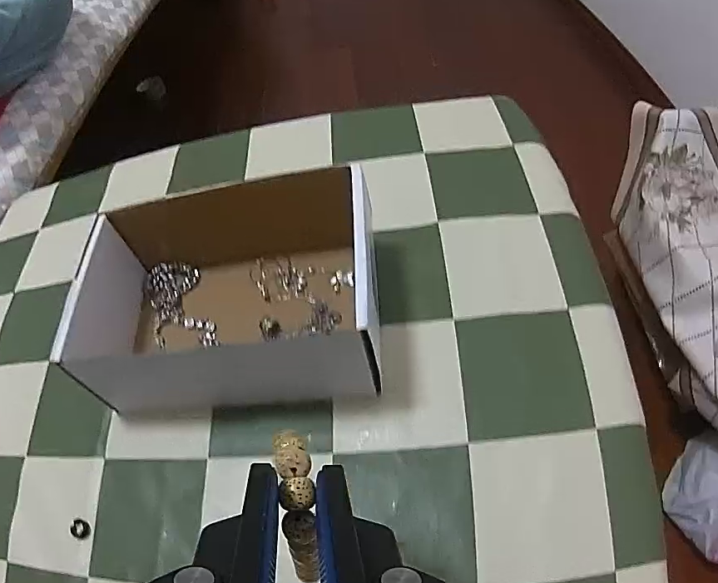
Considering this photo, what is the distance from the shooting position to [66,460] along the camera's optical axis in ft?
0.969

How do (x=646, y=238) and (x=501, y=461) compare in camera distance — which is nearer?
(x=501, y=461)

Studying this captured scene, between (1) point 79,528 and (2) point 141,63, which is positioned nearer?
(1) point 79,528

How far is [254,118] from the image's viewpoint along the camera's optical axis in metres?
1.280

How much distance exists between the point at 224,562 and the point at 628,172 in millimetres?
778

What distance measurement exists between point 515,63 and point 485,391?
1.269m

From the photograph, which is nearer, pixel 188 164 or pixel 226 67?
pixel 188 164

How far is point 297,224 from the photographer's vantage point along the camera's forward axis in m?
0.347

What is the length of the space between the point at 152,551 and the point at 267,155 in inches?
13.20

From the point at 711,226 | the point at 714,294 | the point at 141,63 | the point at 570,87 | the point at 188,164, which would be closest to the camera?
the point at 188,164

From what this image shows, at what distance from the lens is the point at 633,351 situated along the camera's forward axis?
0.749m

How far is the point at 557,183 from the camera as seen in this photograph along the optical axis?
1.234 ft

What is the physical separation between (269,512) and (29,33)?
78.5 cm

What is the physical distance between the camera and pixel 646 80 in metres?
1.075

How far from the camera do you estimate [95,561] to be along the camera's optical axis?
9.91 inches

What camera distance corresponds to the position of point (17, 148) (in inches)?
23.07

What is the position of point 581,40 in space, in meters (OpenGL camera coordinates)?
(0.700, 0.781, -1.339)

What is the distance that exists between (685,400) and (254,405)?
0.578 m

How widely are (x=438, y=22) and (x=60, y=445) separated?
1595 mm

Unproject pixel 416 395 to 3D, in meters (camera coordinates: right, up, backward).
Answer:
(0.034, -0.060, -0.292)

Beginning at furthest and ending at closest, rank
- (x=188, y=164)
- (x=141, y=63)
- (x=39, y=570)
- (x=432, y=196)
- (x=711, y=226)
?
(x=141, y=63), (x=711, y=226), (x=188, y=164), (x=432, y=196), (x=39, y=570)

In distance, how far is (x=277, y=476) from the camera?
11.1cm

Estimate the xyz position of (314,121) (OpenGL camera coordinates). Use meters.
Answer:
(-0.039, 0.161, -0.464)
